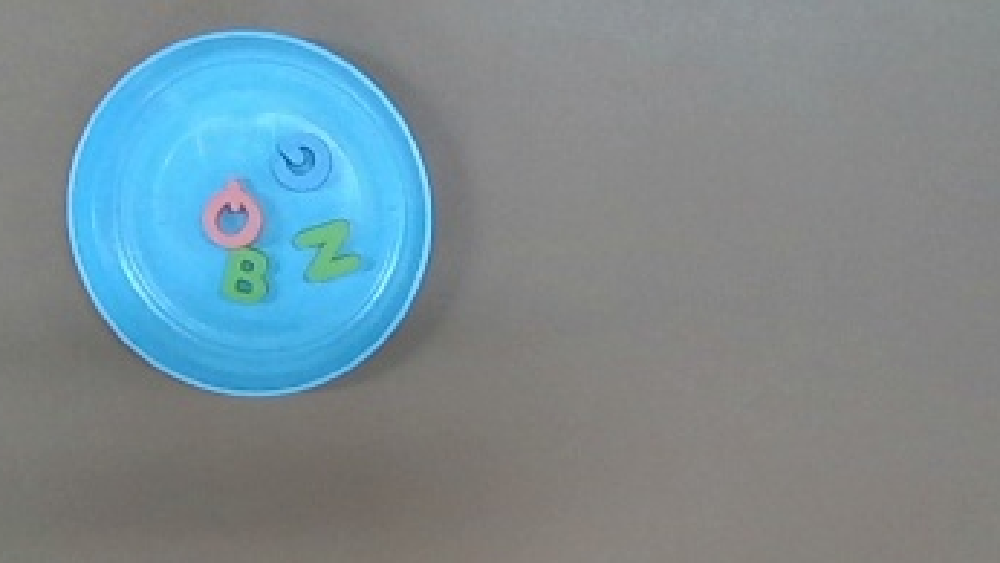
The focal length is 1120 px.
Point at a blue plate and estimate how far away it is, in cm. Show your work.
Location: (250, 197)
Endpoints: (70, 213), (432, 213)
Apparent size = 432 - 70 = 362 px
True size ~ 19.7 cm
Depth = focal length * true size / apparent size = 1120 * 19.7 / 362 = 61.0 cm
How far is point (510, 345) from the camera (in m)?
0.639
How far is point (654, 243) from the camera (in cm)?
62.6
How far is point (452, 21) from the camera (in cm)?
60.7
